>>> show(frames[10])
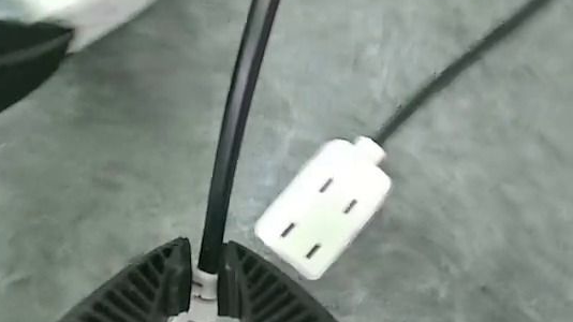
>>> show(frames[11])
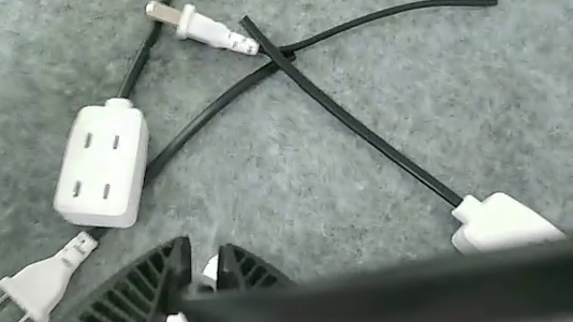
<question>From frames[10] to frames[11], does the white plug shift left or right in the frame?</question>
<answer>Left</answer>
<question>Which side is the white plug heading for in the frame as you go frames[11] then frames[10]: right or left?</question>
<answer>Right</answer>
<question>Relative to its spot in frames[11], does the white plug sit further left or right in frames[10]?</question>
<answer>Right</answer>
